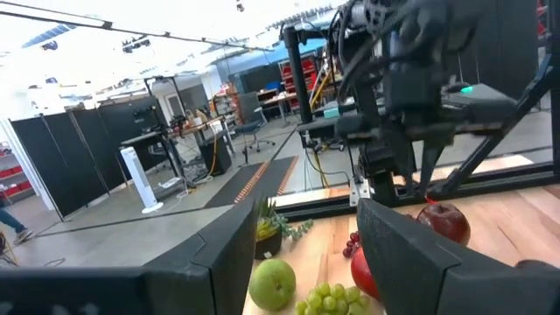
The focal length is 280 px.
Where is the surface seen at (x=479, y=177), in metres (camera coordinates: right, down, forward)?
(0.450, 0.039, 0.639)

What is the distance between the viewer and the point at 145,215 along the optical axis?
3563 millimetres

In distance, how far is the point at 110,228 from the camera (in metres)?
3.446

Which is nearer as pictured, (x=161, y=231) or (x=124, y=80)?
(x=161, y=231)

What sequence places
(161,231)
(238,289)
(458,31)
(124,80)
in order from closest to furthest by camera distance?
(238,289), (458,31), (161,231), (124,80)

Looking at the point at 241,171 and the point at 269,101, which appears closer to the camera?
the point at 241,171

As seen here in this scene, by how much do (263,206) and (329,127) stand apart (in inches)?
22.94

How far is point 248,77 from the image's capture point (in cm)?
538.0

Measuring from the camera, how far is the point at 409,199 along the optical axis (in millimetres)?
648

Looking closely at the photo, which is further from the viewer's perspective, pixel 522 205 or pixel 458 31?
pixel 522 205

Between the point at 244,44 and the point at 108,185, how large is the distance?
336.8 centimetres

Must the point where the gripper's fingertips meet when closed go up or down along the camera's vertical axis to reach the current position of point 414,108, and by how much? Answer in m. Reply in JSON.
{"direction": "up", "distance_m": 0.076}

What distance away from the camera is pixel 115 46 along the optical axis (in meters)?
4.767

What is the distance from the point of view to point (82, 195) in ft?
13.462

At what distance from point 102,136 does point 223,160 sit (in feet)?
6.113

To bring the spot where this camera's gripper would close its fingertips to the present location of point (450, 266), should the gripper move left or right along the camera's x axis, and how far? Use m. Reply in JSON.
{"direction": "right", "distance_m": 0.025}

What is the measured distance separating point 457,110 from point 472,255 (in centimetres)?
29.9

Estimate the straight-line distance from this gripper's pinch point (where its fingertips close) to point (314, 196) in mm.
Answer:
724

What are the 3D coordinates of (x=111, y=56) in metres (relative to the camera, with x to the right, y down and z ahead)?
(-2.905, -1.764, 4.769)

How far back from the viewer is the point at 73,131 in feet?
13.227

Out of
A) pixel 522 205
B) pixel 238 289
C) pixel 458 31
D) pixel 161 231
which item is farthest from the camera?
pixel 161 231

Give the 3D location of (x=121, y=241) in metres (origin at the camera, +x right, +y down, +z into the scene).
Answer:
(-1.711, 0.867, 2.982)

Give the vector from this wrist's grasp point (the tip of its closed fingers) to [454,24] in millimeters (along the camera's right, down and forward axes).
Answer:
(160, -153, 167)

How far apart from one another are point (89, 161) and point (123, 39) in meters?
2.172

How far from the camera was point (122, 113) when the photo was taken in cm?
439.1

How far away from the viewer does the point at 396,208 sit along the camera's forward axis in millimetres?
655

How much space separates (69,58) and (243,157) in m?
3.204
